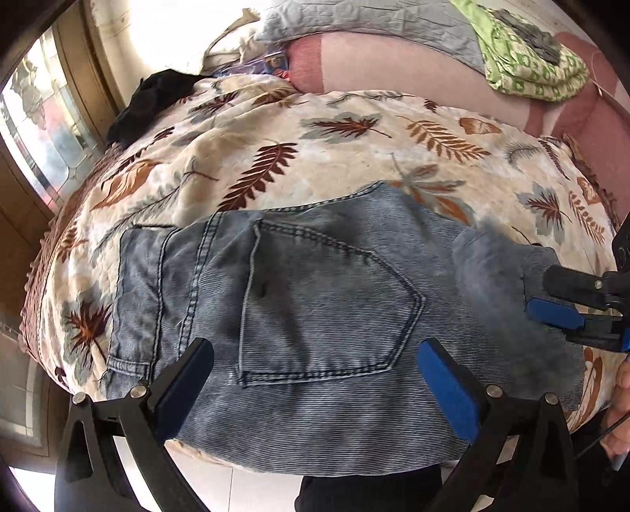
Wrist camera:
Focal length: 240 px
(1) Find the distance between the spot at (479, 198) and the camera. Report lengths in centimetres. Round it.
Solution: 27 cm
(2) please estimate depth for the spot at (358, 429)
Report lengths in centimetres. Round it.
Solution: 13 cm
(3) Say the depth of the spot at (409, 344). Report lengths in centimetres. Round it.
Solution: 15 cm
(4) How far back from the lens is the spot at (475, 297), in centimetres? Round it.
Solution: 17 cm
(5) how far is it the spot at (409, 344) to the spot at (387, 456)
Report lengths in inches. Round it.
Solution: 3 in
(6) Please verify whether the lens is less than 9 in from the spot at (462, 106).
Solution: no
